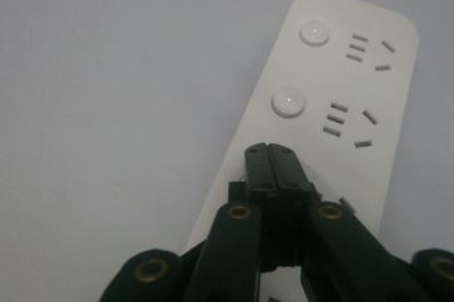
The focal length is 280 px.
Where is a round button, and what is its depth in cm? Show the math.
Location: (288, 98)
Opposite edges: (272, 102), (304, 102)
Size in the image = 304 − 272 = 32 px
Actual size ≈ 1.4 cm
Distance = focal length × actual size / size in the image = 280 × 1.4 / 32 = 12.2 cm
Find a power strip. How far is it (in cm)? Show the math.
Location: (325, 108)
Opposite edges: (246, 111), (390, 173)
Size in the image = √((390 − 246)² + (173 − 111)²) = 157 px
Actual size ≈ 6.5 cm
Distance = focal length × actual size / size in the image = 280 × 6.5 / 157 = 11.6 cm
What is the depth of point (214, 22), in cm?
17.9
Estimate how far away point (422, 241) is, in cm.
13.4
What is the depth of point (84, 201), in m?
0.137
